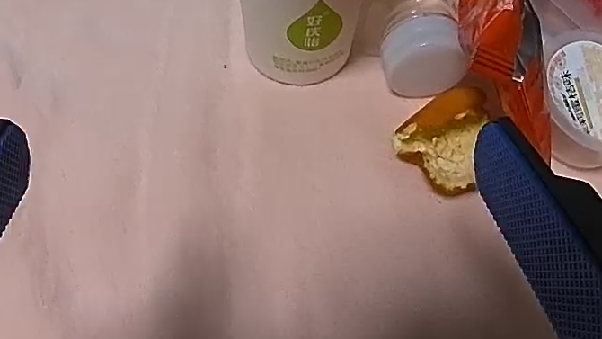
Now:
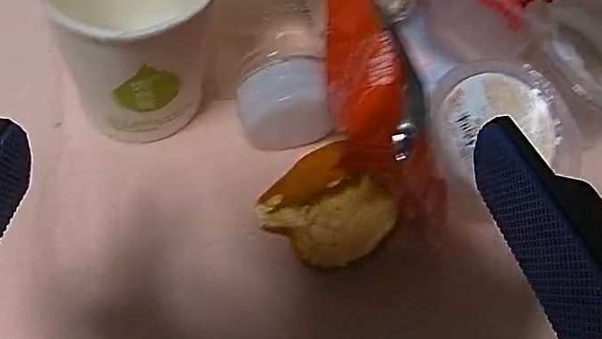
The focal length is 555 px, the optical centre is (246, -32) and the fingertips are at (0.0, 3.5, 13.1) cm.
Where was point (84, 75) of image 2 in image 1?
[259, 16]
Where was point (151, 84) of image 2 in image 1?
[321, 21]
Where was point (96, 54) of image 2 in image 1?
out of view
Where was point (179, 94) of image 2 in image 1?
[338, 37]
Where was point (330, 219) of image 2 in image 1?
[452, 154]
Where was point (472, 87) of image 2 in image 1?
[572, 51]
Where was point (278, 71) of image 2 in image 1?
[418, 24]
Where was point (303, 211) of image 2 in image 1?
[432, 142]
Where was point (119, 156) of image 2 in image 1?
[276, 94]
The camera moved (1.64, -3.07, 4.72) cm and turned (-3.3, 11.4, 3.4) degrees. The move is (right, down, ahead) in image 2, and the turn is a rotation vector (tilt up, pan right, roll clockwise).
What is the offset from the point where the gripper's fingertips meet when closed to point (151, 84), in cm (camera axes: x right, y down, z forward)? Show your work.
In image 1: (321, 21)
Lens distortion: small
With the camera's turn undone = (321, 21) rotated by (3.3, -11.4, -3.4) degrees = (212, -13)
Shift in y = -13 - 84 = -97 px
Pixels from centre = -13 - (-32) = 19 px
Depth = (focal length · move down - pixels from centre · move ahead) / shift = (555 · (-3.07) - 19 · 4.72) / (-97) = (-1703.85 - 89.68) / (-97) = -1793.53 / (-97) = 18.5 cm
Right of the camera = (x - centre x) · depth / focal length = (151 - 246) · 18.5 / 555 = -3.2 cm
Down from the camera = (y - centre y) · depth / focal length = (84 - (-32)) · 18.5 / 555 = 3.9 cm
From the fingertips = (right, down, depth) - fingertips = (-3.2, 3.9, 18.5) - (0.0, 3.5, 13.1) = (-3.2, 0.4, 5.4) cm
Between the fingers? no
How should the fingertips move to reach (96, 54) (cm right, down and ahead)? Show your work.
In image 1: out of view, so can't triangulate
Estimated depth ≈ 16.0 cm
Right of the camera ≈ -4.5 cm
Down from the camera ≈ 2.6 cm
From the fingertips = (right, down, depth) - fingertips = (-4.5, 2.6, 16.0) - (0.0, 3.5, 13.1) = (-4.5, -0.9, 2.9) cm
Between the fingers? no
